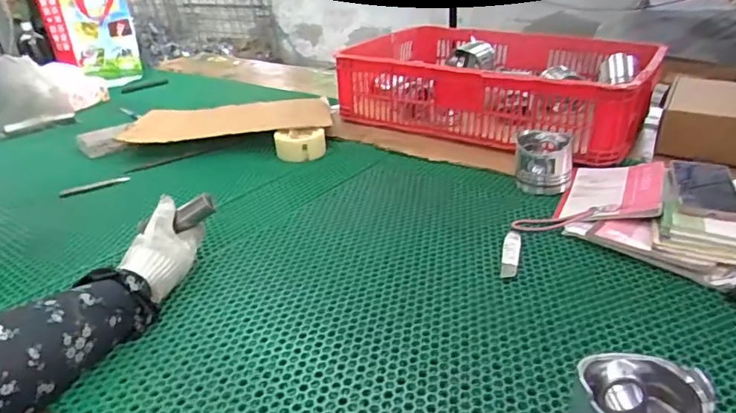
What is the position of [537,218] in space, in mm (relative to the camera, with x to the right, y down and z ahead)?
(247, 17, 767)

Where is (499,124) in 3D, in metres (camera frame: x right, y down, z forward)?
(0.243, -0.152, 0.977)

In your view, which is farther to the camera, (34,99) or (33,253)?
(34,99)

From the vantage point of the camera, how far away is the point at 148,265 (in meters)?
0.594

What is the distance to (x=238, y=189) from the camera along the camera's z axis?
0.902 m

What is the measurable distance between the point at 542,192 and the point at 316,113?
500 millimetres

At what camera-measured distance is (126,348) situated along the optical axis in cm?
56.5

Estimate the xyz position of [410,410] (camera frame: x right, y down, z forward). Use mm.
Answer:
(39, 185, 479)

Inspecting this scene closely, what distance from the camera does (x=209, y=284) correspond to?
66.6 cm

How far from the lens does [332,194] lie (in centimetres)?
87.0

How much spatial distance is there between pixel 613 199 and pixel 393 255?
12.99 inches

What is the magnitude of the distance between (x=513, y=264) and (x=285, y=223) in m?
0.334

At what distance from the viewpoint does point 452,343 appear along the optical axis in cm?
55.3

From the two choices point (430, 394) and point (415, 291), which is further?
point (415, 291)

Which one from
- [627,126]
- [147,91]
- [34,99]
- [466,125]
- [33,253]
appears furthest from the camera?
[147,91]

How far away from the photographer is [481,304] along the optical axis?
60.6cm

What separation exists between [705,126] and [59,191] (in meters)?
1.140

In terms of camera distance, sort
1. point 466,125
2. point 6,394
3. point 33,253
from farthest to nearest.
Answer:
point 466,125, point 33,253, point 6,394

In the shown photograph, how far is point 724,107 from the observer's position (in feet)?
3.389

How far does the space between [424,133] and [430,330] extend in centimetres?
57.5

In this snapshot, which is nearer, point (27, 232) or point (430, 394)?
point (430, 394)

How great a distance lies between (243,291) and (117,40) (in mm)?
1207

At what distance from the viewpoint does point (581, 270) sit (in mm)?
653
